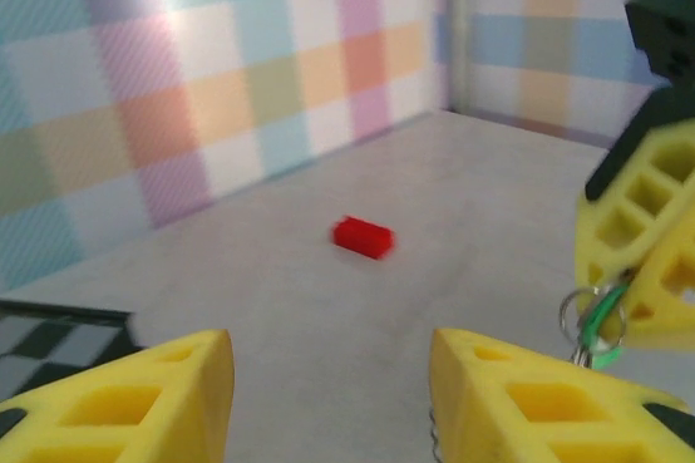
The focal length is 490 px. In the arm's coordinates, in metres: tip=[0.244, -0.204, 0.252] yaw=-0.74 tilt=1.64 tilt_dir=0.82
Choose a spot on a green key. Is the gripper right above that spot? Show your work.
Green key: at (601, 316)
Going straight down, the gripper lands: below the image
Gap right in the image ≈ 0.072 m
Gap up in the image ≈ 0.036 m
Image right, in the arm's axes = (cos(yaw), sin(yaw)) = (cos(-0.74), sin(-0.74)) = (0.738, -0.674)
Image up, in the arm's axes = (-sin(yaw), cos(yaw)) = (0.674, 0.738)
Move = gap right · image right + gap up · image up = 0.072 · (0.738, -0.674) + 0.036 · (0.674, 0.738) = (0.077, -0.022) m
Goal = tip + move = (0.244, -0.204) + (0.077, -0.022) = (0.321, -0.226) m
Distance to move = √(0.077² + (-0.022)²) = 0.080 m
Lined up (within 0.02 m)? 0.080 ≥ 0.02, so no
